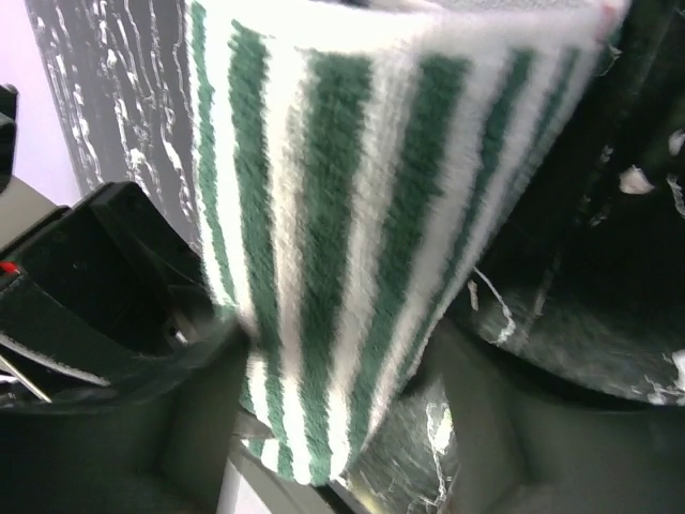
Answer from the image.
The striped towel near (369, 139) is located 3in from the end effector's fingertips.
